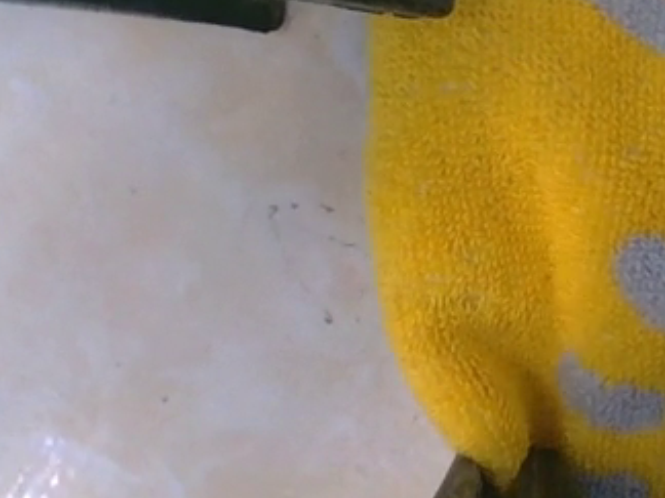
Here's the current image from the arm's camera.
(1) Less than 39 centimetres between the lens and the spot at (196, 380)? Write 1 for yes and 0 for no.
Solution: 1
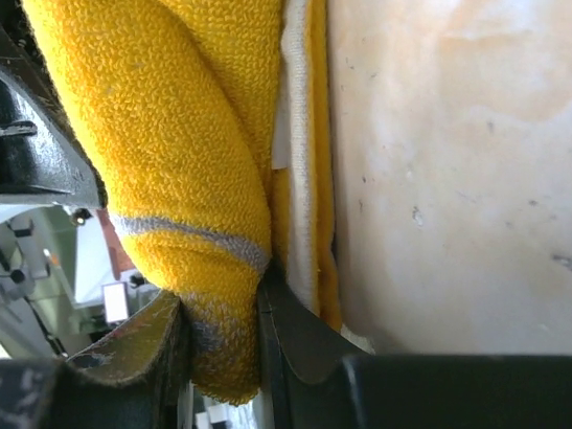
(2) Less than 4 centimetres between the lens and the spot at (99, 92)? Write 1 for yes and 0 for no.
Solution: 0
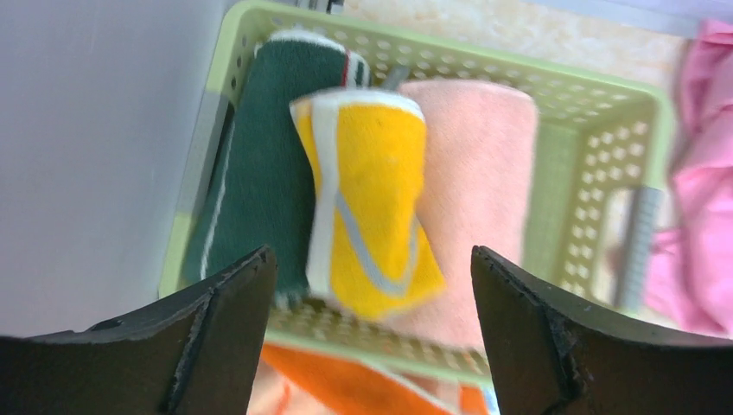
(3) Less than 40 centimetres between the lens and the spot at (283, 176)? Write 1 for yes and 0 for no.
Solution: 1
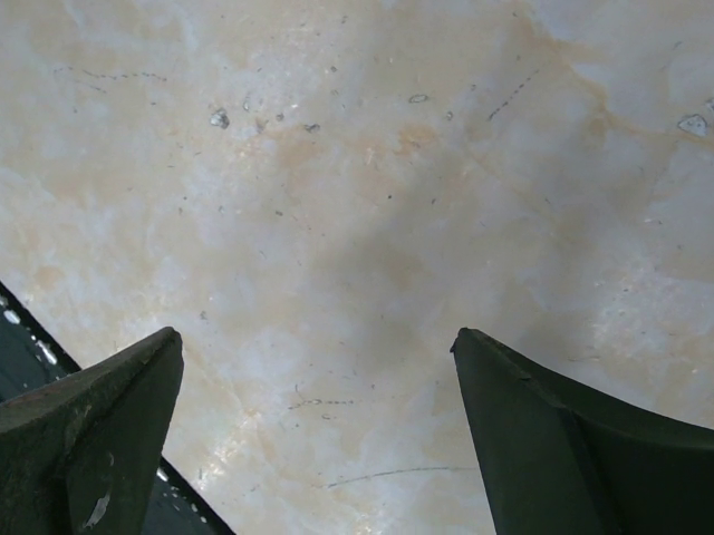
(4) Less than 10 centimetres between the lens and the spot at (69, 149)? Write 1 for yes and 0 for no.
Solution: 0
